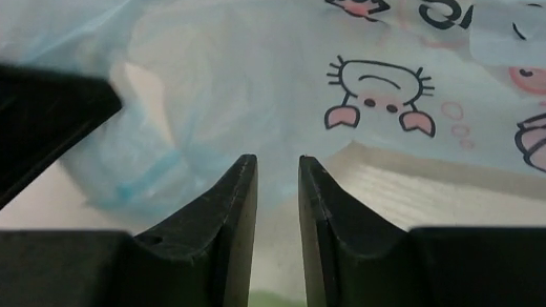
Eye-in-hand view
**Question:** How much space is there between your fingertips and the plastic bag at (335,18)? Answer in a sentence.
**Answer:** The distance separating the plastic bag from the fingertips is 83 millimeters.

